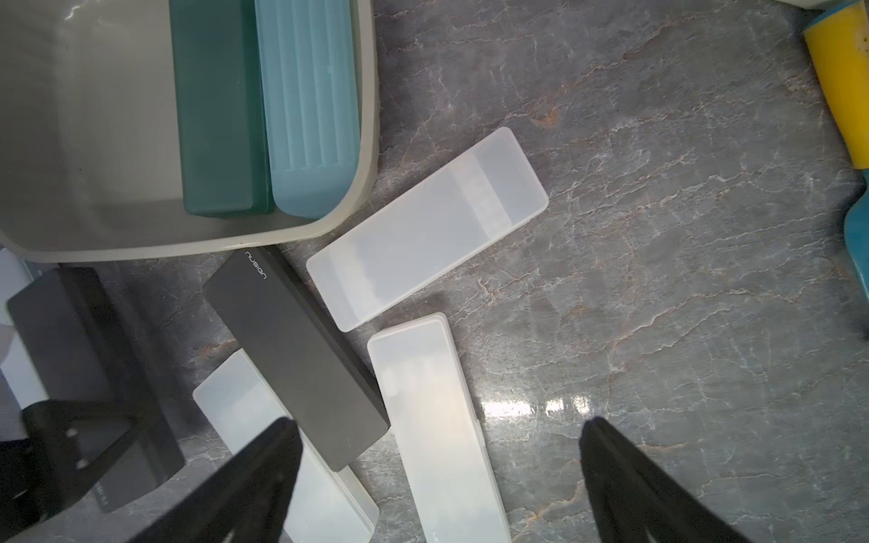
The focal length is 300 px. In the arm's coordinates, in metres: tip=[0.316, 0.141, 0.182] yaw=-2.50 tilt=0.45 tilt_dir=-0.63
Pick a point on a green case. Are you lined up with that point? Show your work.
Green case: at (215, 48)
Spot straight below the gripper: (464, 321)
Offset right in the image ≈ -0.203 m
Offset up in the image ≈ 0.209 m
Image right, in the arm's axes = (cos(yaw), sin(yaw)) = (cos(-2.50), sin(-2.50)) = (-0.801, -0.598)
Image up, in the arm's axes = (-sin(yaw), cos(yaw)) = (0.598, -0.801)
Move = offset right × image right + offset up × image up = -0.203 × (-0.801, -0.598) + 0.209 × (0.598, -0.801) = (0.288, -0.046) m
New position = tip + move = (0.316, 0.141) + (0.288, -0.046) = (0.604, 0.095) m
Length of the move = √(0.288² + (-0.046)²) = 0.292 m
Lined up (within 0.02 m)? 0.292 ≥ 0.02, so no
